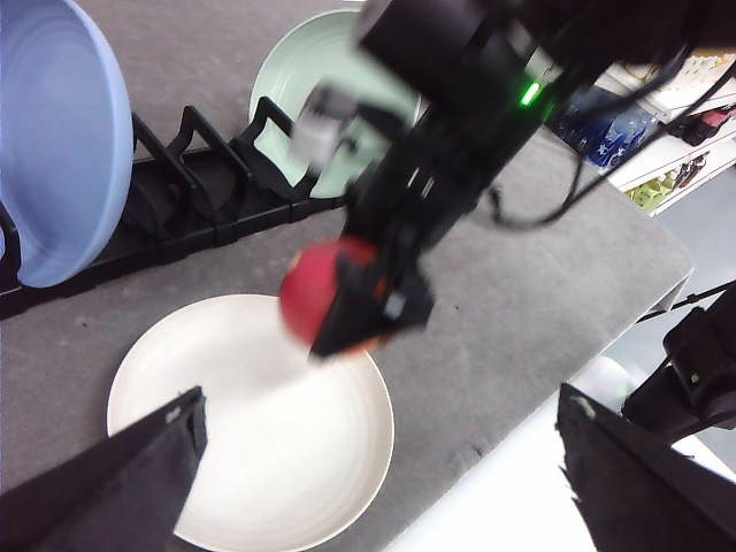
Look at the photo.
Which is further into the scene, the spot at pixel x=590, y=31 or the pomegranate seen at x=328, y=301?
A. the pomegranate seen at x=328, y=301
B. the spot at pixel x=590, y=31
A
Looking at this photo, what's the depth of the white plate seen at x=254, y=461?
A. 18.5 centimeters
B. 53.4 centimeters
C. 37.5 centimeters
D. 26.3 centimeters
C
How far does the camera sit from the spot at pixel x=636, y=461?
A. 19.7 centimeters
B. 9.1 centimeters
B
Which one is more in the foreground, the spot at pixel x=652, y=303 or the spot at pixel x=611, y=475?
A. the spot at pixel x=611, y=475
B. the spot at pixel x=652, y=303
A
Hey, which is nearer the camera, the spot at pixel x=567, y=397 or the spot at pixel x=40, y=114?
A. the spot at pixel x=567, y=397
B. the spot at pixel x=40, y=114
A
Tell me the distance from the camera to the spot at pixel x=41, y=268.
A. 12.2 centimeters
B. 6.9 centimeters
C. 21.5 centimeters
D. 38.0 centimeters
D
